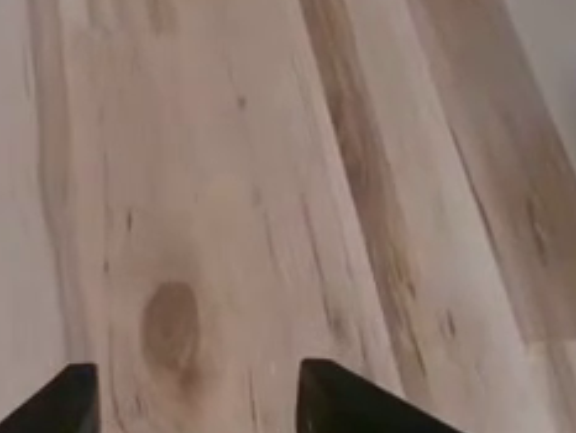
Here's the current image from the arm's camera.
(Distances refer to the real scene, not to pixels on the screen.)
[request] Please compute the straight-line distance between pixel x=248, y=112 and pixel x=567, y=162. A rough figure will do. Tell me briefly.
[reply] Looks like 12 centimetres.
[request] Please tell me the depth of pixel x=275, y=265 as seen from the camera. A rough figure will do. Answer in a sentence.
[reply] The depth is 24 centimetres.
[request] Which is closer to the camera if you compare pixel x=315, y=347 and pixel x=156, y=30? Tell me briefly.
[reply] Pixel x=315, y=347.
